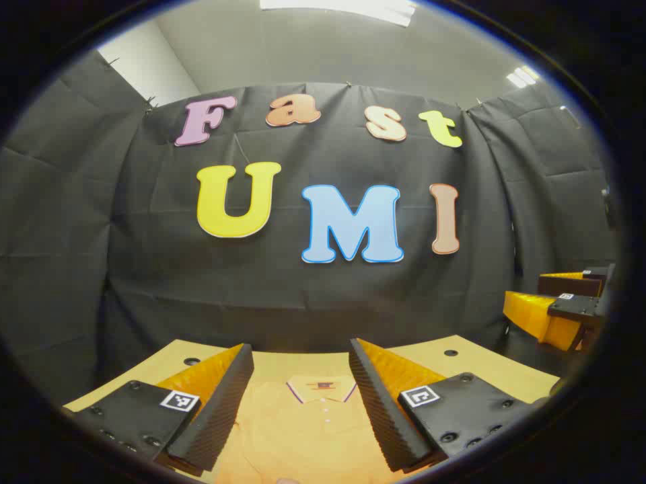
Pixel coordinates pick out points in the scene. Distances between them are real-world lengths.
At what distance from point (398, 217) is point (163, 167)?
42.71 inches

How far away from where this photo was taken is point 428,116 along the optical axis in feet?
3.017

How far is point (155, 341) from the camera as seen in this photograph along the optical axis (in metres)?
0.663

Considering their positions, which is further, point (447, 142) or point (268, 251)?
point (447, 142)

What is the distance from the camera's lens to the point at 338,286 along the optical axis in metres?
0.776

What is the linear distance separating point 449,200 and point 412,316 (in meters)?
0.590

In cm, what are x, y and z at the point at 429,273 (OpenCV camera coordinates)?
(44.5, 14.4, 80.8)

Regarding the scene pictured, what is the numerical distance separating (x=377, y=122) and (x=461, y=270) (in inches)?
34.12

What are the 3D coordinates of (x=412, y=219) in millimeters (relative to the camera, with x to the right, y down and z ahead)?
(367, -106, 826)

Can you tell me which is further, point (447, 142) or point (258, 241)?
point (447, 142)

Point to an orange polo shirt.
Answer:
(298, 436)

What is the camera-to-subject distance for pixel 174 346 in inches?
23.40

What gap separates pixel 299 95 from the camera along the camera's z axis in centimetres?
85.7

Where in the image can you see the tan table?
(472,366)

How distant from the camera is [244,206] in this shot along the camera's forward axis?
0.782m

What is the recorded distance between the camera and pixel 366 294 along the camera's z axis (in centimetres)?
77.8

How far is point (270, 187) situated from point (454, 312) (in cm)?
100.6

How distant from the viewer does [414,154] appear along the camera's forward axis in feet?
2.860
